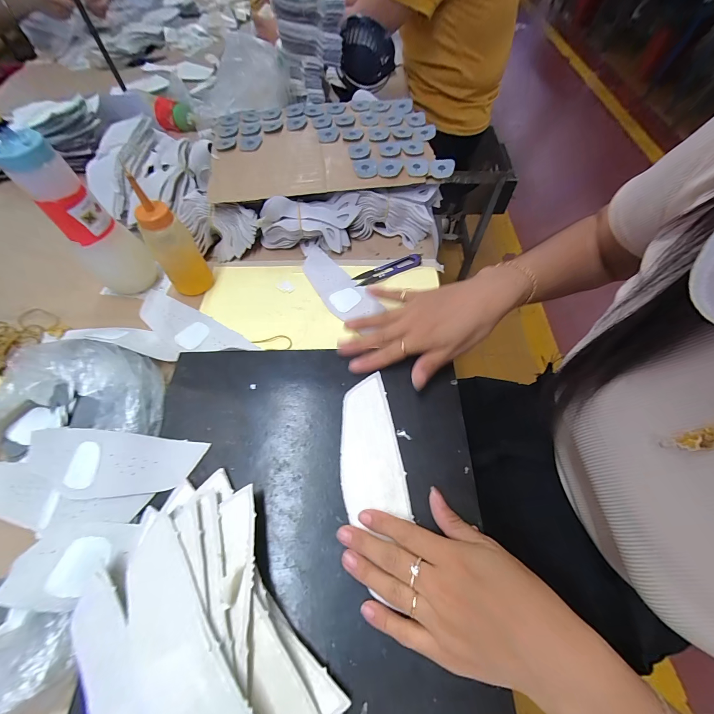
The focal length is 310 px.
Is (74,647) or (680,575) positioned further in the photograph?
(74,647)

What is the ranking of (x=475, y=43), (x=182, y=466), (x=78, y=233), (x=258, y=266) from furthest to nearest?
(x=475, y=43)
(x=258, y=266)
(x=78, y=233)
(x=182, y=466)

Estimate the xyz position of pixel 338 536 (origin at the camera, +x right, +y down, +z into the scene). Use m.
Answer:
(-0.015, 0.149, 0.259)

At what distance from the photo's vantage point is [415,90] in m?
0.816

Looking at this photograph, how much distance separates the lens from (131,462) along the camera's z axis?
0.279m

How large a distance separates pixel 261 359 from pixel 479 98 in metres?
0.937

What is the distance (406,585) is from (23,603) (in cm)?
27.2

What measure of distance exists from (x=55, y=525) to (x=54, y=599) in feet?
0.184

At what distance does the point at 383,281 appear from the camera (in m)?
0.431

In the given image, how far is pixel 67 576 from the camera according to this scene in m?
0.232

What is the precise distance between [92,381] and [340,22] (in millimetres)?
709

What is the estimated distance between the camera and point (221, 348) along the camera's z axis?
37.7 centimetres

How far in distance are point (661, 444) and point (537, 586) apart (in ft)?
0.394

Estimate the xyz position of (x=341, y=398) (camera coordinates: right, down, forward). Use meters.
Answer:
(-0.016, 0.043, 0.322)

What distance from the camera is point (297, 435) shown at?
0.305 meters

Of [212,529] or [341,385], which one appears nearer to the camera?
[212,529]

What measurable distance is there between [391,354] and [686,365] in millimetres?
212

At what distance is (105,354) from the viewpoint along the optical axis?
0.328m

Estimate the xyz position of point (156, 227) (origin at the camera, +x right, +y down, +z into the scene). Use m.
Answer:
(-0.214, -0.139, 0.332)

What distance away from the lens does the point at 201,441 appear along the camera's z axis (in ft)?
0.983

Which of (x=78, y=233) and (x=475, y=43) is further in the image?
(x=475, y=43)

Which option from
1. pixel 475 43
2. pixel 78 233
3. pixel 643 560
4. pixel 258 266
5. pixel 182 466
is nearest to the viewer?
pixel 643 560

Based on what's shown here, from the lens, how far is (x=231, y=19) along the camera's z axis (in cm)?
94.3
